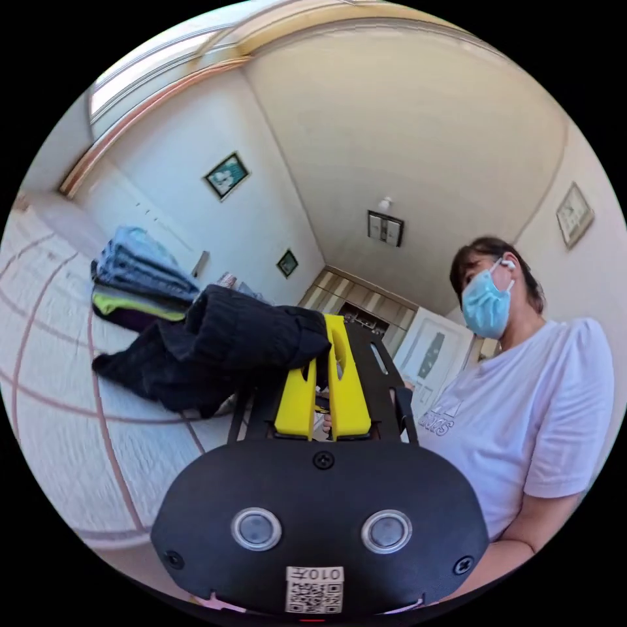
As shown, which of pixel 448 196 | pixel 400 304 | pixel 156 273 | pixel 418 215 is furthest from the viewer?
pixel 400 304

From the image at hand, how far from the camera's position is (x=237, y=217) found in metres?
2.636

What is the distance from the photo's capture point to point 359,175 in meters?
2.238

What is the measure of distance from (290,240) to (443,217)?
3085 millimetres

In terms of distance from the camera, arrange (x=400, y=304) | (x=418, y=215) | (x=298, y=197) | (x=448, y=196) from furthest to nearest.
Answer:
(x=400, y=304), (x=298, y=197), (x=418, y=215), (x=448, y=196)

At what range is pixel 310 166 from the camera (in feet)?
8.282

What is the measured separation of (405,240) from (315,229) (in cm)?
222.4

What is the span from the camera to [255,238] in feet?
10.370

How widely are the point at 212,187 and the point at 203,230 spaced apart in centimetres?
66.9

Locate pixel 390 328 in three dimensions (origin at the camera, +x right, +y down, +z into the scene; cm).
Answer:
(208.7, 22.1, 482.4)

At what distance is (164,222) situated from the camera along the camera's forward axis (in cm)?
171.5

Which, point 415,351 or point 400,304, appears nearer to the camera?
point 415,351

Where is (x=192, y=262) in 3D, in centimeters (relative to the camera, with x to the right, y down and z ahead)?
(-184.6, -86.7, 234.6)

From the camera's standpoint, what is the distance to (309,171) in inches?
103.47

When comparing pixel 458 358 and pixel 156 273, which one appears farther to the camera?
pixel 458 358

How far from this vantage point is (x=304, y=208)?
3.687 m

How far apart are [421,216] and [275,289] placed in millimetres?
3419

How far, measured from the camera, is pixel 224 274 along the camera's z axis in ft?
9.601

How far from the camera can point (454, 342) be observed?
2442 millimetres

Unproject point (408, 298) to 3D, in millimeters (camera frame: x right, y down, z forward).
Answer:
(2601, -591, 4690)

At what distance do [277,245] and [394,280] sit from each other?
2958 millimetres

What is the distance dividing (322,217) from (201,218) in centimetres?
250.4
